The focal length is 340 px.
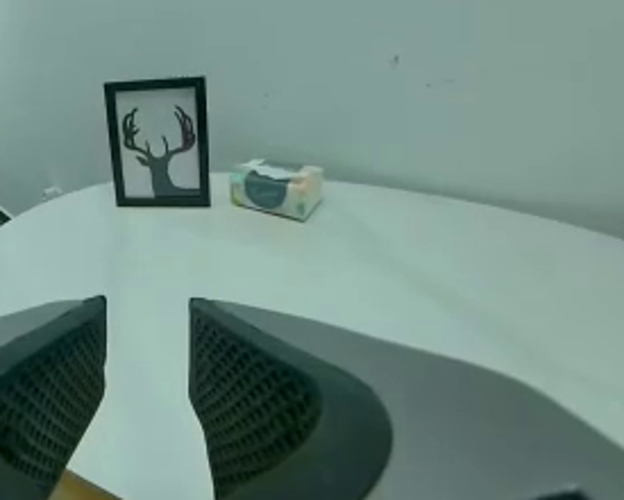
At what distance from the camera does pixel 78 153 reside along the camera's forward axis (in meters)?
0.973

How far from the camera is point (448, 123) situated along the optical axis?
575mm

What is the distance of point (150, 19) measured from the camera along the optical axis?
0.638 meters

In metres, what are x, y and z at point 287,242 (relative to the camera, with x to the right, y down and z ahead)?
(-0.031, -0.010, 0.461)

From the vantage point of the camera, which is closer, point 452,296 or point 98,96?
point 452,296

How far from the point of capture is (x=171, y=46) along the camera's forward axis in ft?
2.155

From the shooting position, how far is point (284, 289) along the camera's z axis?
0.379 metres

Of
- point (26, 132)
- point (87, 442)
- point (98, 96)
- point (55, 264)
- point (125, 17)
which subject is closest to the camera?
point (87, 442)

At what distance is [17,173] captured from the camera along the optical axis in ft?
4.129

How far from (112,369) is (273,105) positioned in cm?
56.3

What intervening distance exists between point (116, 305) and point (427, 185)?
1.740ft

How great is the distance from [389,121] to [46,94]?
3.908ft

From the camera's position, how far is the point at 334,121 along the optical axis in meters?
0.632

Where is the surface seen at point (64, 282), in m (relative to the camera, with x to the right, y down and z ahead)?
(-0.257, 0.053, 0.317)

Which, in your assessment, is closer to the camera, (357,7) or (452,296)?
(452,296)

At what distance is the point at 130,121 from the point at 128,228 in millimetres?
159

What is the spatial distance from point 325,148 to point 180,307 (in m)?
0.441

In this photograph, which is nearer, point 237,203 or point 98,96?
point 237,203

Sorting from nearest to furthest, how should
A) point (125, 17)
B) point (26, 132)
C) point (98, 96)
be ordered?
point (125, 17) → point (98, 96) → point (26, 132)

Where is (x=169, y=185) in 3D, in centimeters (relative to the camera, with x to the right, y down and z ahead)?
(-21.0, -9.2, 48.6)

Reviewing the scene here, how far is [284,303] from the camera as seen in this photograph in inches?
14.26

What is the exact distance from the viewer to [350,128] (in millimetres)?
629

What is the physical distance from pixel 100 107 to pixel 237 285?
83.7 cm
